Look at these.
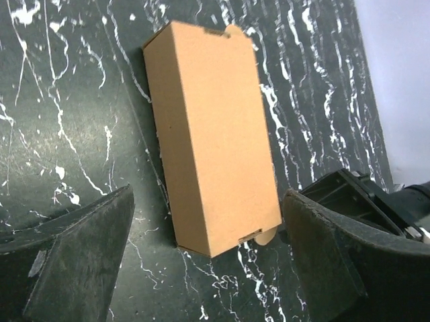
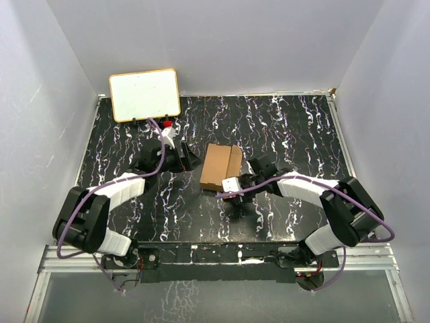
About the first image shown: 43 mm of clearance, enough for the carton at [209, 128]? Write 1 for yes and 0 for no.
0

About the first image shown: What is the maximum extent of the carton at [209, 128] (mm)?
181 mm

